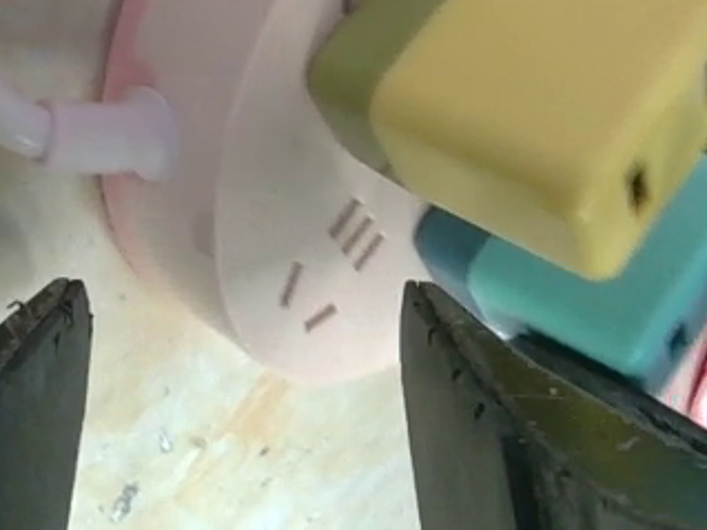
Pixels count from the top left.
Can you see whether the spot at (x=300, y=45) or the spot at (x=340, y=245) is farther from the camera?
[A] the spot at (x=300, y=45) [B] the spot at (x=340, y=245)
B
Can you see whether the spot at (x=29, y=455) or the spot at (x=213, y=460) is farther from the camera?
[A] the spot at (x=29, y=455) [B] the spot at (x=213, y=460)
B
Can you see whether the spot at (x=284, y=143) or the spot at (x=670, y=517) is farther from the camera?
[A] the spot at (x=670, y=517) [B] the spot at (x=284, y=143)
B
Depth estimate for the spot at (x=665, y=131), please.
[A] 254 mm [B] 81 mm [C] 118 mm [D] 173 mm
C
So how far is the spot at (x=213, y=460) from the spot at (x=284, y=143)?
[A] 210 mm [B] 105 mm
B
